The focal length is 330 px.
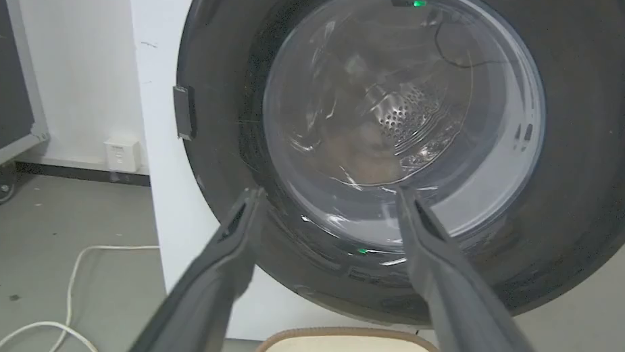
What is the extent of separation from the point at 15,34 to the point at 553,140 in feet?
4.137

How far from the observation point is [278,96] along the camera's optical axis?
1.421ft

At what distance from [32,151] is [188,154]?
3.399 ft

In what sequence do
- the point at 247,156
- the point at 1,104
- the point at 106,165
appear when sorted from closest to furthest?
1. the point at 247,156
2. the point at 1,104
3. the point at 106,165

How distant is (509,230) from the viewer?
41.7cm

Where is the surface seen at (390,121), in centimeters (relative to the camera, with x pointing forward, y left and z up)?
(45.9, -11.0, 7.7)

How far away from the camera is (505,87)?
39.6cm

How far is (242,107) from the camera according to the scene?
415 millimetres

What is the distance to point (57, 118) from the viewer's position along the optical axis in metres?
1.063

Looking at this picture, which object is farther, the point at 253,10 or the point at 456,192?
the point at 456,192

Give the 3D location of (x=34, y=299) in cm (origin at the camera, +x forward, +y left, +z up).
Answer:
(71.8, 59.3, -26.4)

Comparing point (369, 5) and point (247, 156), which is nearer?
point (369, 5)

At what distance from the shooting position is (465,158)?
0.456m

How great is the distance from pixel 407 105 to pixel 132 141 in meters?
0.942

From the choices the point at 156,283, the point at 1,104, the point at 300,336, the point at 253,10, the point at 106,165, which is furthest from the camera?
the point at 106,165

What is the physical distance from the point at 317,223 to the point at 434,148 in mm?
201

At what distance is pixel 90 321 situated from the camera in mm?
680

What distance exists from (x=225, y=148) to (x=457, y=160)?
0.319m

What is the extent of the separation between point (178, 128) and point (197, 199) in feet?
0.407

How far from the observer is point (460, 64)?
15.93 inches

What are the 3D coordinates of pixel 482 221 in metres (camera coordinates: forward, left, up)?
(0.436, -0.232, -0.063)

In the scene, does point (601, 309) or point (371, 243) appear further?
point (601, 309)

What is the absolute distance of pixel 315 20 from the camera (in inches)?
15.06
